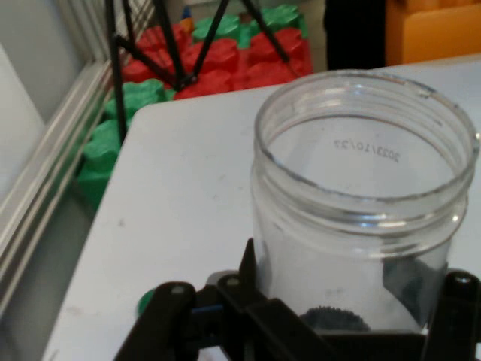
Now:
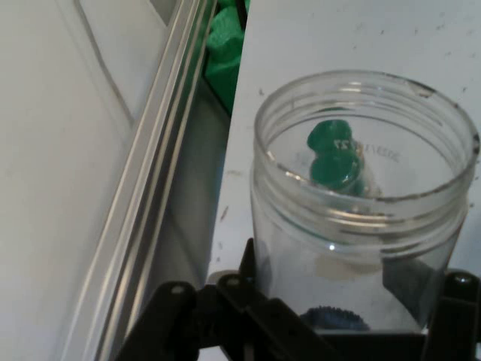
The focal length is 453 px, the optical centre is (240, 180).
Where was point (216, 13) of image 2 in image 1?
[99, 123]
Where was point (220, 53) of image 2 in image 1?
[95, 163]
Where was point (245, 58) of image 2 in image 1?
[114, 181]
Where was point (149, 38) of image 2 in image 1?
[21, 135]
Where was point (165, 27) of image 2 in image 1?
[43, 125]
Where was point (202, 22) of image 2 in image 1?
[83, 129]
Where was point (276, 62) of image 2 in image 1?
[143, 192]
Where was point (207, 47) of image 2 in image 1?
[83, 154]
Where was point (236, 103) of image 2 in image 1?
[93, 228]
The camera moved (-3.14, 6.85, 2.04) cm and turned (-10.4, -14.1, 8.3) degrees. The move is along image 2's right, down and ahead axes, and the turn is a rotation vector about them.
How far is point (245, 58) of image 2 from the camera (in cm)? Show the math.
Match in image 1: (114, 181)
Lens distortion: small
Corrected for the turn = (114, 181) rotated by (10.4, 14.1, -8.3) degrees = (223, 109)
Parallax in y = 109 - 58 = 51 px
Pixels from centre = 109 - 180 = -71 px
Depth = (focal length * move down - pixels from centre * move ahead) / parallax = (453 * 6.85 - (-71) * 2.04) / 51 = (3103.05 - (-144.84)) / 51 = 3247.89 / 51 = 63.7 cm
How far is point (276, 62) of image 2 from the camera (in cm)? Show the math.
Match in image 1: (143, 192)
Lens distortion: small
Corrected for the turn = (143, 192) rotated by (10.4, 14.1, -8.3) degrees = (252, 115)
Parallax in y = 115 - 62 = 53 px
Pixels from centre = 115 - 180 = -65 px
Depth = (focal length * move down - pixels from centre * move ahead) / parallax = (453 * 6.85 - (-65) * 2.04) / 53 = (3103.05 - (-132.6)) / 53 = 3235.65 / 53 = 61.1 cm
